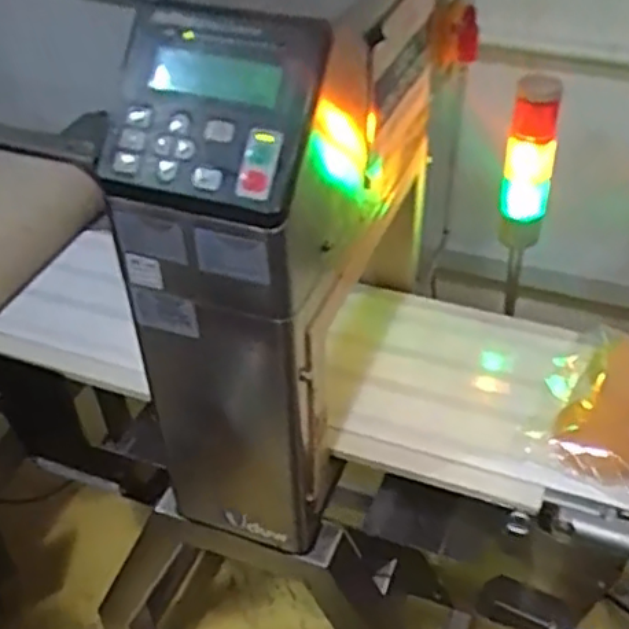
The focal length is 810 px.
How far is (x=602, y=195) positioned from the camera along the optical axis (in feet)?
5.343

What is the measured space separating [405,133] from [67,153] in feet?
1.892

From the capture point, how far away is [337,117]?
0.883 m

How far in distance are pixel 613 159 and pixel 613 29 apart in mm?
285

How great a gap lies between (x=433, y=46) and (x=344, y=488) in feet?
2.408

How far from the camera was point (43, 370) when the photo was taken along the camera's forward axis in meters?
0.973

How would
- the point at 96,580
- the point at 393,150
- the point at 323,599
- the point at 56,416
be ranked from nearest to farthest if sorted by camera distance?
the point at 393,150 → the point at 323,599 → the point at 56,416 → the point at 96,580

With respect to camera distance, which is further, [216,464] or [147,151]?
[216,464]

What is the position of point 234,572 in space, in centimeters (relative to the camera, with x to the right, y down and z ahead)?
(-15.1, 48.4, 151.8)

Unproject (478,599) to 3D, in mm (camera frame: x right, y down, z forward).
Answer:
(282, 490, 1382)

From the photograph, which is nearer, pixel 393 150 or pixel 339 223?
pixel 339 223

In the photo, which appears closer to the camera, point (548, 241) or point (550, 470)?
point (550, 470)

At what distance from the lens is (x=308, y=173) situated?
1.945ft

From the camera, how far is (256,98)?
1.868 feet

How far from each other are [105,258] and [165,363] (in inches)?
17.04

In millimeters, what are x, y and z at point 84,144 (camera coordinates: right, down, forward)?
(-326, -240, 1146)

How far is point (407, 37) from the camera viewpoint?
718 millimetres

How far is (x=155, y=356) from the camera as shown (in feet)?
2.435

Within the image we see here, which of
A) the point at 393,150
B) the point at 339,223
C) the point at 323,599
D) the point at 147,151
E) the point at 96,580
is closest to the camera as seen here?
the point at 147,151

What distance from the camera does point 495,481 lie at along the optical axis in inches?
32.28

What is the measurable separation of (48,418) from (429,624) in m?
0.718

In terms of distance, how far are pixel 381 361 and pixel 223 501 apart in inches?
9.53

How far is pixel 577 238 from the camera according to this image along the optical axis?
1674 millimetres
